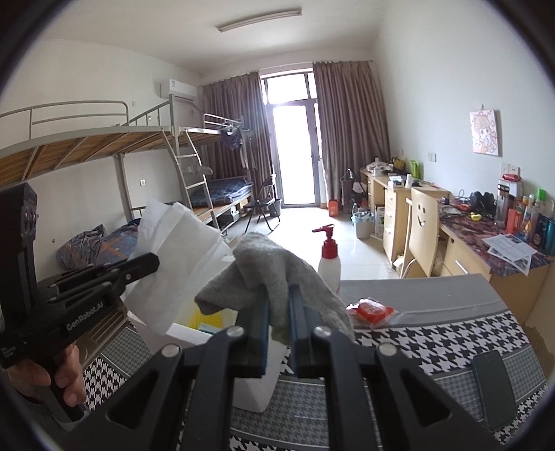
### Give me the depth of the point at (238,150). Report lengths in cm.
365.1 centimeters

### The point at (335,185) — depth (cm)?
349.8 centimeters

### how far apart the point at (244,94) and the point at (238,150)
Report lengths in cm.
112.0 centimeters

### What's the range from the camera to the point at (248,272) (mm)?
121 millimeters

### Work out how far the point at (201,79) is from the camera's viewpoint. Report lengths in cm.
325.3 centimeters

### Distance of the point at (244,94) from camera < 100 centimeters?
no

